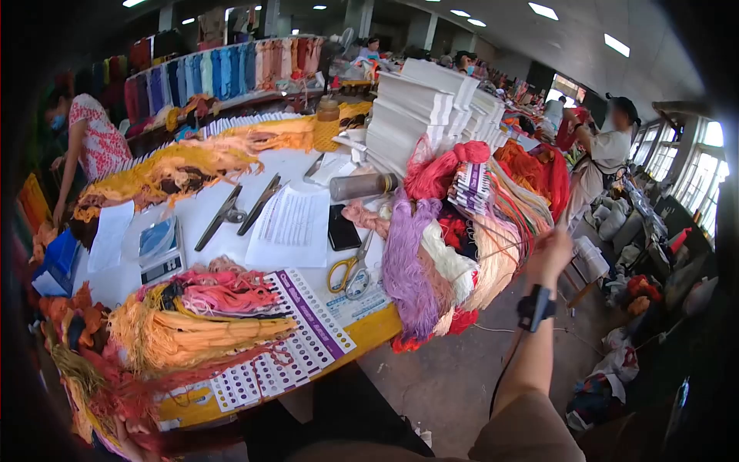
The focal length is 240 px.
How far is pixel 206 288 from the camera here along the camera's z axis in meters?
0.410

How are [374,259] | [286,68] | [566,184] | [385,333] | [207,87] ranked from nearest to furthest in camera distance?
[385,333], [374,259], [566,184], [207,87], [286,68]

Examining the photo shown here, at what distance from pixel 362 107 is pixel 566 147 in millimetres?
1523

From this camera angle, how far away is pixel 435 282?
1.769 ft

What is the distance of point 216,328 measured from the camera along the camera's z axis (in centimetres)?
36.1

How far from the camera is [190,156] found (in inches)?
24.93

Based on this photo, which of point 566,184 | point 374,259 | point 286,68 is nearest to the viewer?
point 374,259

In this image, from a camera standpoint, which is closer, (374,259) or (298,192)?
(374,259)

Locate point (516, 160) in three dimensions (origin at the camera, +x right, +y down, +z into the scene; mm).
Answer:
(779, -403, 1072)

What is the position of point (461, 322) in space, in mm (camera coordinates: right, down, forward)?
(360, 358, 864)

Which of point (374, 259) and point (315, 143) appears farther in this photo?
point (315, 143)

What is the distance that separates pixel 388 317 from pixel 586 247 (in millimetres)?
1947

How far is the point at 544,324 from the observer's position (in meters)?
0.280

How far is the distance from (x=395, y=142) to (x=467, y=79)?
0.310 metres

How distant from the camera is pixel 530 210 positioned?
701 mm

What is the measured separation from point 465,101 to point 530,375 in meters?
0.724

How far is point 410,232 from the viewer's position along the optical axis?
0.599 meters

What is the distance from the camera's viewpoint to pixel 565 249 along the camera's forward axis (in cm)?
30.8

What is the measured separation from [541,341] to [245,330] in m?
0.521

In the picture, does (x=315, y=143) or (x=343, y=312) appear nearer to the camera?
(x=343, y=312)

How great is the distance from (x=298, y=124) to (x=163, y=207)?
69.0 centimetres

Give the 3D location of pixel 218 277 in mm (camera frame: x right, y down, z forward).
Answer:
(-352, 98, 452)

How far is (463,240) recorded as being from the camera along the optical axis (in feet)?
2.018
